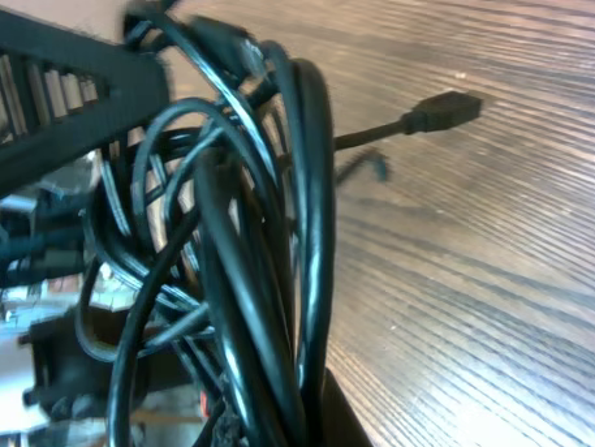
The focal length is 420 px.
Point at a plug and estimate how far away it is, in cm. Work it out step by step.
Location: (448, 110)
Endpoints: (402, 124), (481, 100)
Size in the image = √((481 − 402)² + (124 − 100)²) = 83 px
Physical size ≈ 4.7 cm
Depth = focal length × physical size / size in the image = 420 × 4.7 / 83 = 23.8 cm
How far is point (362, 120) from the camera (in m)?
0.30
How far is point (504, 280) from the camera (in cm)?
22.4
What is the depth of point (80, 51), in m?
0.12
